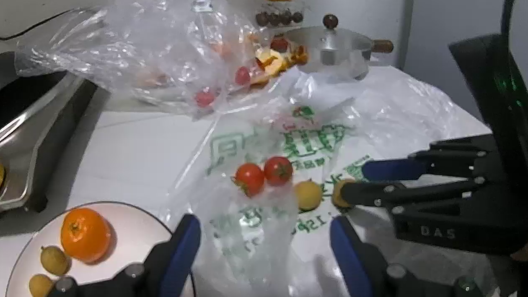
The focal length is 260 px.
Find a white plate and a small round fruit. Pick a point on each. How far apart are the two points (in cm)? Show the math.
White plate: at (137, 230), depth: about 17.6 cm
Small round fruit: at (309, 194), depth: about 20.6 cm
Difference across the image: about 13.8 cm
Depth difference = 20.6 - 17.6 = 3.0 cm
Total distance = sqrt(difference across the image^2 + depth difference^2) = sqrt(13.8^2 + 3.0^2) = 14.1 cm
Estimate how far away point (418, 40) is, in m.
0.528
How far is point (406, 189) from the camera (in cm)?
14.2
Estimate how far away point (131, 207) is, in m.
0.179
